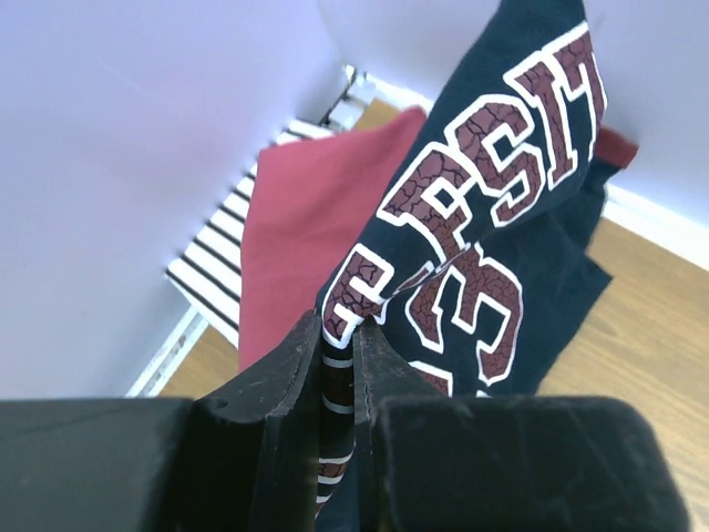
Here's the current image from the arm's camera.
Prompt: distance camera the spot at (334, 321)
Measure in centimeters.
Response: I'd estimate 12.9 centimeters.

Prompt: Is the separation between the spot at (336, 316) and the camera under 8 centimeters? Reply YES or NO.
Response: NO.

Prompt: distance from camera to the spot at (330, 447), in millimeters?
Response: 120 millimeters.

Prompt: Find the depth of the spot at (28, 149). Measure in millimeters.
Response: 237 millimeters or so.

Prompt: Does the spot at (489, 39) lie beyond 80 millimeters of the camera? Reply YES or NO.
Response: YES.

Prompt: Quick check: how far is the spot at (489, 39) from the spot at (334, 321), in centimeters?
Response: Best guess: 11.6 centimeters.

